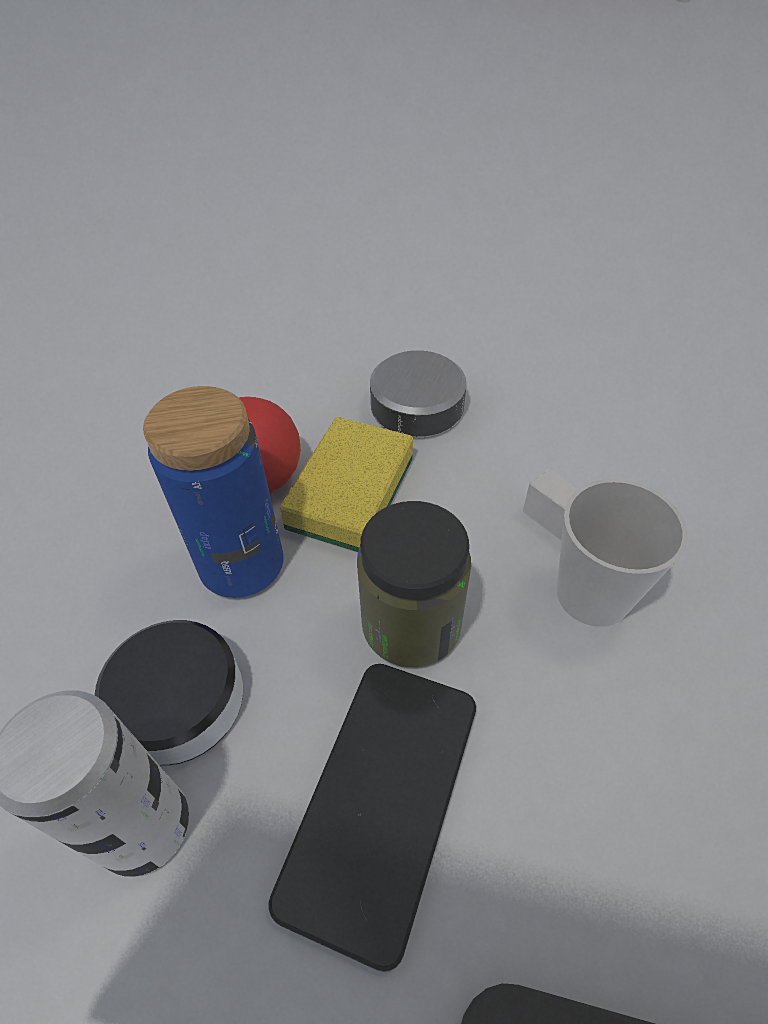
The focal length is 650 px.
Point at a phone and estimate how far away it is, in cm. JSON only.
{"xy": [375, 818], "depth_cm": 37.1}
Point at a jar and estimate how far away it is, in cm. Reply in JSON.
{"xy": [216, 488], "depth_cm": 37.7}
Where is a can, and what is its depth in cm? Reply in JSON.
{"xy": [173, 689], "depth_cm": 39.3}
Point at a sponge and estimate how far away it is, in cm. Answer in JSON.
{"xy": [347, 482], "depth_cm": 50.5}
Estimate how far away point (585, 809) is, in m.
0.380
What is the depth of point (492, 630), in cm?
45.4
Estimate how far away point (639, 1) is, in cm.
138.2
